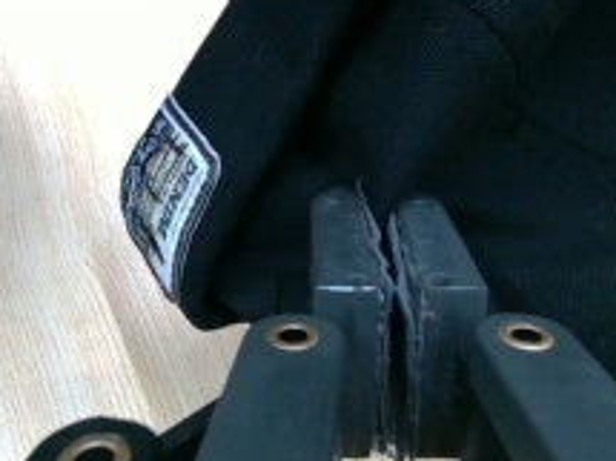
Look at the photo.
[request] Estimate the camera's range to the little woven label at pixel column 167, row 187. No need to be exact.
[reply] Approx. 4 inches
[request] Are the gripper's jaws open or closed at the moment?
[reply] Nearly closed
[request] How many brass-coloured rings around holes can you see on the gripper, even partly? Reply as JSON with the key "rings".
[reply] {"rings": 3}
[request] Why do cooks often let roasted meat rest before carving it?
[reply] To keep it juicy
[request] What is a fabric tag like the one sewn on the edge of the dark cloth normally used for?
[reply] Showing the brand or material
